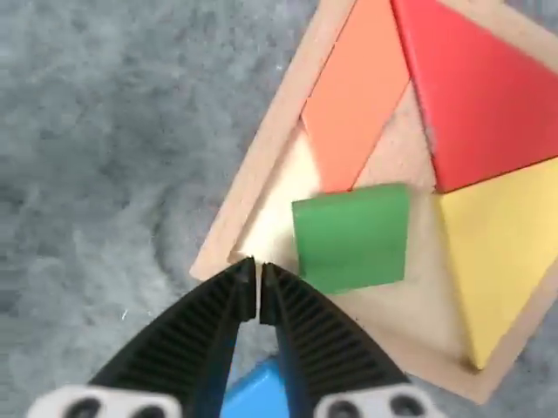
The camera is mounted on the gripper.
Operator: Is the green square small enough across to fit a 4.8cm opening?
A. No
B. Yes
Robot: B. Yes
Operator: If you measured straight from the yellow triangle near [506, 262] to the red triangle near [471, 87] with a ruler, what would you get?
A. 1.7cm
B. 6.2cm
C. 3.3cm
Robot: B. 6.2cm
